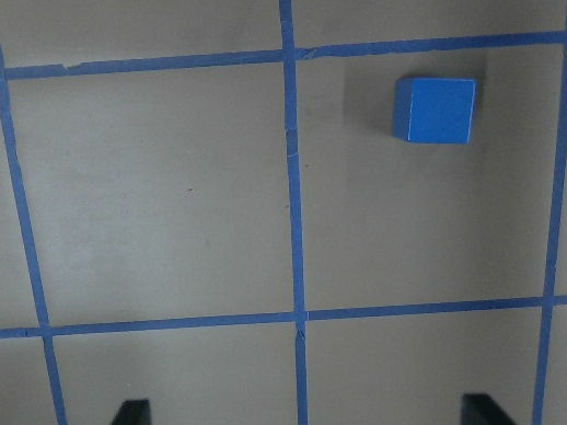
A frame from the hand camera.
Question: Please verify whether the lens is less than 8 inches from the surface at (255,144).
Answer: No.

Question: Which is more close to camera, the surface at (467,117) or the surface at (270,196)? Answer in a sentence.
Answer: It looks like the surface at (467,117) is nearer.

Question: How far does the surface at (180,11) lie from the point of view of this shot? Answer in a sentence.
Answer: It's about 17 inches away.

